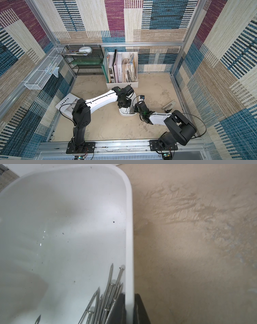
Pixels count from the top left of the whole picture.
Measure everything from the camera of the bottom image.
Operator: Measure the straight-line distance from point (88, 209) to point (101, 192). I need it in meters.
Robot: 0.038 m
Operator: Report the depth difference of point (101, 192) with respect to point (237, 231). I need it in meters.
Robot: 0.051 m
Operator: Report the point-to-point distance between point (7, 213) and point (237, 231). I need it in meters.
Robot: 0.287 m
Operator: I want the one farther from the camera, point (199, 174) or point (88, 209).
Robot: Point (88, 209)
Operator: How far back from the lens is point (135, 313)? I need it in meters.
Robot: 0.077 m
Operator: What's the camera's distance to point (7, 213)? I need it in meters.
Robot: 0.159 m
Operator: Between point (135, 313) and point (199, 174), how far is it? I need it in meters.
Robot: 0.178 m
